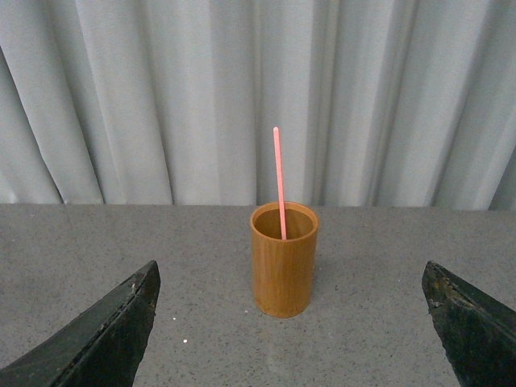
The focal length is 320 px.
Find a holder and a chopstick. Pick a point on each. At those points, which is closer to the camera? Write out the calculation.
Holder: pixel (284, 260), depth ≈ 36.3 cm
Chopstick: pixel (279, 182), depth ≈ 41.0 cm
Comparison: 36.3 < 41.0
Answer: holder
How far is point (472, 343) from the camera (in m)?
0.079
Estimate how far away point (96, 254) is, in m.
0.528
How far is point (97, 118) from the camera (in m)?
0.580
